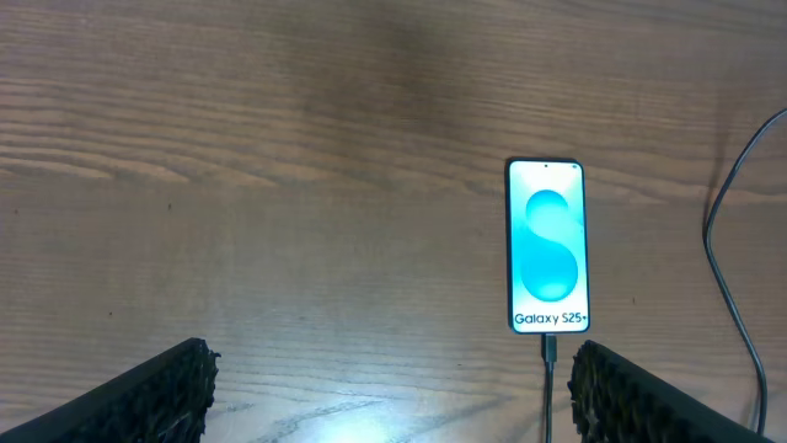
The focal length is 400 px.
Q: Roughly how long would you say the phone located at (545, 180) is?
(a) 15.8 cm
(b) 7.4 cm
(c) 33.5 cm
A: a
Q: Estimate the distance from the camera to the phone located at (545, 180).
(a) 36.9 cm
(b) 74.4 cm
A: a
